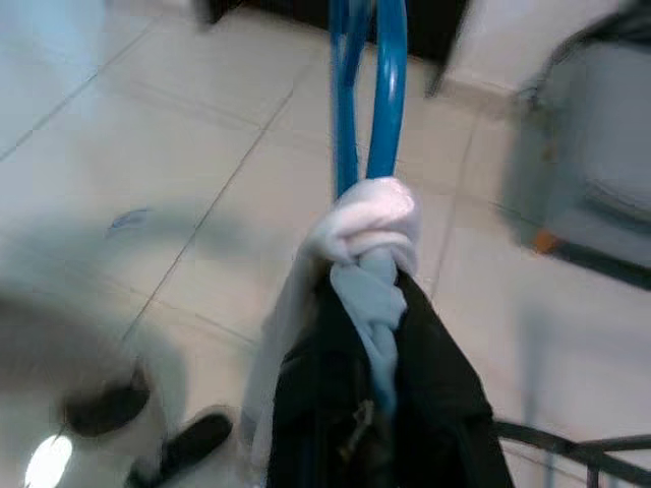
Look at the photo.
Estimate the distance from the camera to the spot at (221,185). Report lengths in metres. I'd say 1.009 m.
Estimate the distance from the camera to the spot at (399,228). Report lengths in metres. I'd say 0.080 m.
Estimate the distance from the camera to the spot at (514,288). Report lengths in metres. I'd say 0.893 m.
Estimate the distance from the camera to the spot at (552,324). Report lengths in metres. I'd say 0.851 m.
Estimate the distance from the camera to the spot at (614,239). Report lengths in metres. I'd say 0.789 m.
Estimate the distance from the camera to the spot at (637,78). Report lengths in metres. I'd say 0.784 m.
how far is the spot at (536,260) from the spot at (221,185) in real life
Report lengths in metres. Estimated: 0.762 m.
